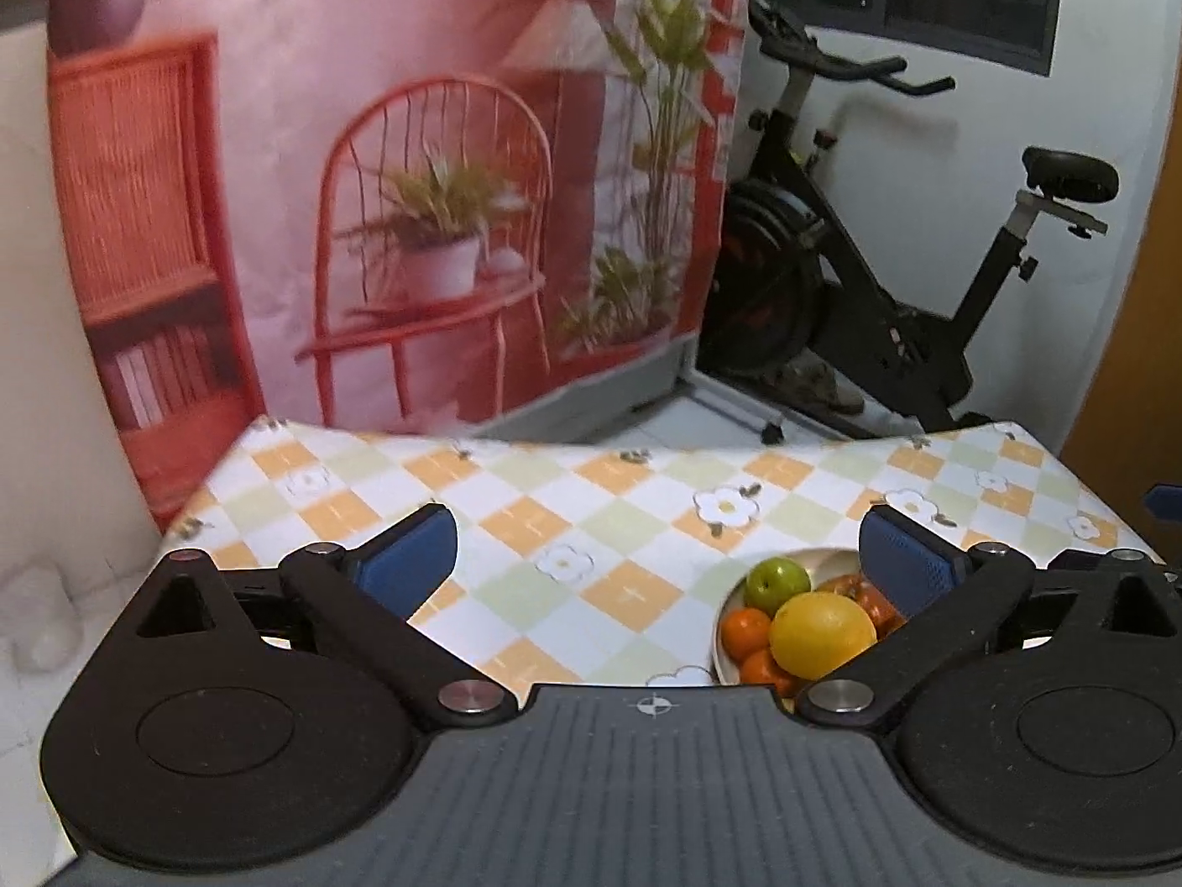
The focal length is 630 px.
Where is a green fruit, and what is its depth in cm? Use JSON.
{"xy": [778, 583], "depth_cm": 39.7}
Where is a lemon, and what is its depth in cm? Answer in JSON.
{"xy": [822, 633], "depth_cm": 32.2}
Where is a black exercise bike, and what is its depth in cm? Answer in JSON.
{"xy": [892, 345], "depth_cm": 127.3}
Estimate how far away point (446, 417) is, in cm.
100.8
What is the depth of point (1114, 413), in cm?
78.8
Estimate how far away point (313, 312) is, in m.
0.75
